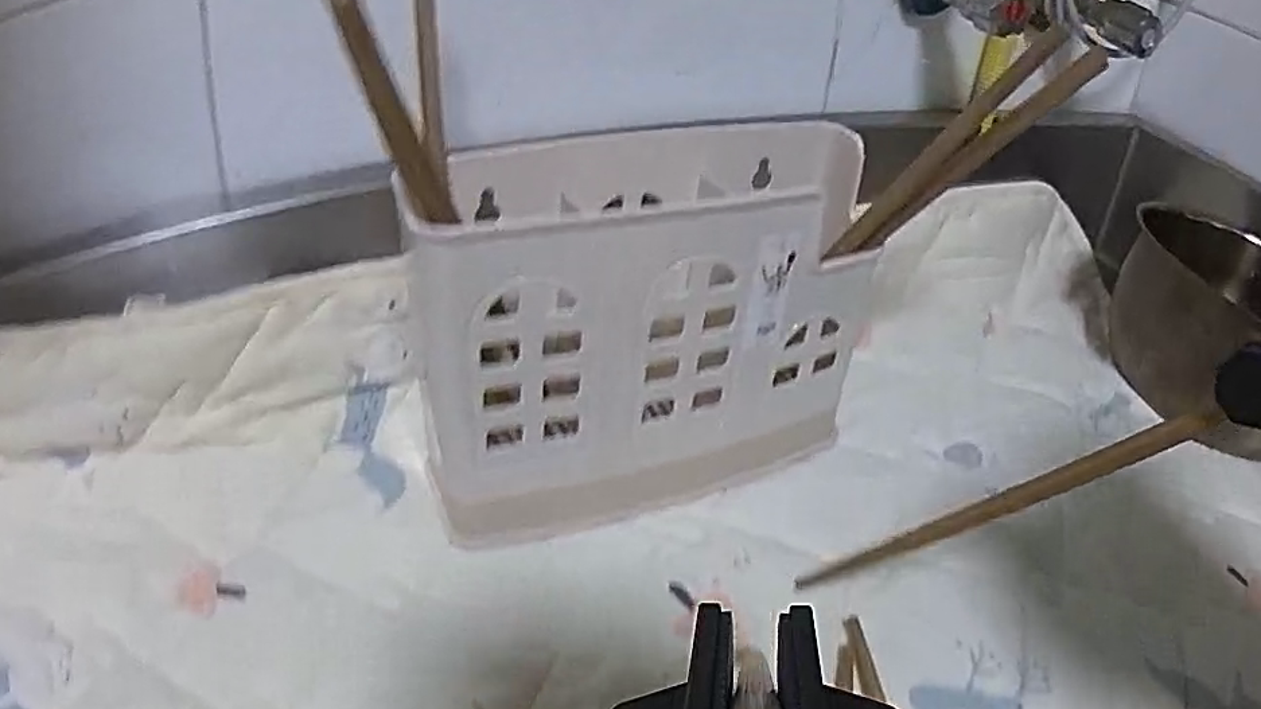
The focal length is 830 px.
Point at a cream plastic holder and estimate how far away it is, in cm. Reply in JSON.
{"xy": [639, 326], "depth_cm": 29.4}
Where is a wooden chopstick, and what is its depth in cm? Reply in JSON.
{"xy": [429, 193], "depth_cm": 22.9}
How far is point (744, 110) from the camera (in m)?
0.439
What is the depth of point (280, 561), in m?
0.296
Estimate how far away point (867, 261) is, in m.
0.344
